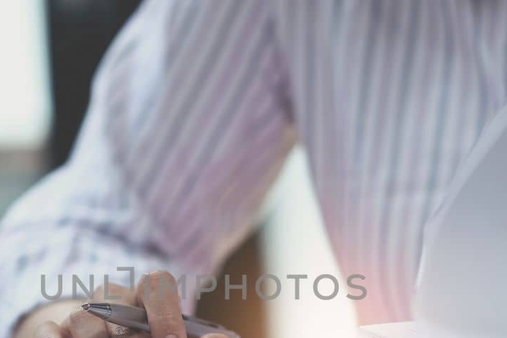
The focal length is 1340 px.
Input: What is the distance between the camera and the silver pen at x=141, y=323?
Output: I'd say 65.5 cm.
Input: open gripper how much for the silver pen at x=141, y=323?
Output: Looks like 1.1 cm.
